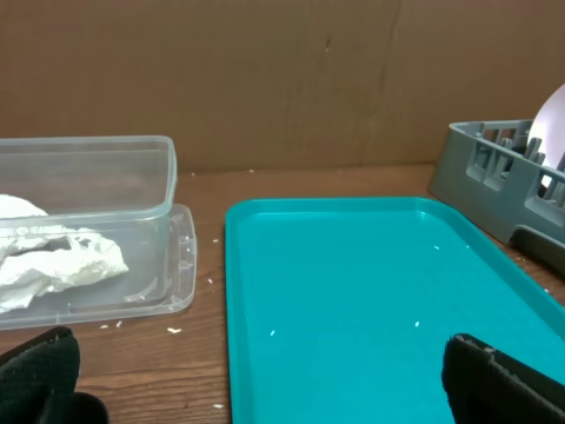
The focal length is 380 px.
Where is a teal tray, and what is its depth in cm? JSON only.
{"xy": [367, 276], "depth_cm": 39.6}
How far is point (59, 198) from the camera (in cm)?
44.7
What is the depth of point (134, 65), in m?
0.53
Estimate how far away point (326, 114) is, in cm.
61.1
